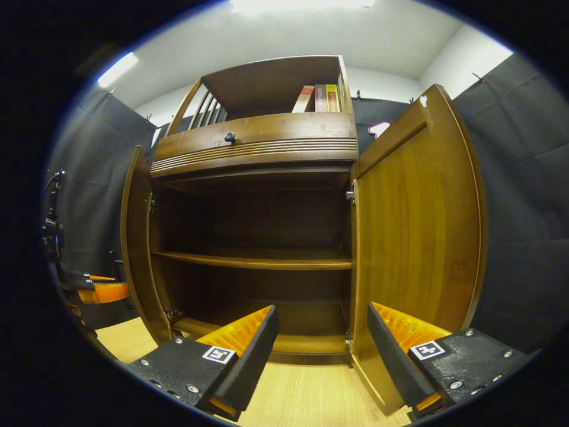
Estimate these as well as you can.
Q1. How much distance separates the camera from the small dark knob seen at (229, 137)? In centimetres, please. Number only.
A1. 40.0

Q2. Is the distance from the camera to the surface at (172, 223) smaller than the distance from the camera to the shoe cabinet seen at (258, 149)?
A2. No

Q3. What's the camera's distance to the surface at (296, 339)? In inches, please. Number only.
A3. 17.3

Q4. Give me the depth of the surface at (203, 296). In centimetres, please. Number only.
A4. 66.5

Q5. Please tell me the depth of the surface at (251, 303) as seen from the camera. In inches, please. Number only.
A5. 28.6

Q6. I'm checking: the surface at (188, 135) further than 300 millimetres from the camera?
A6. Yes

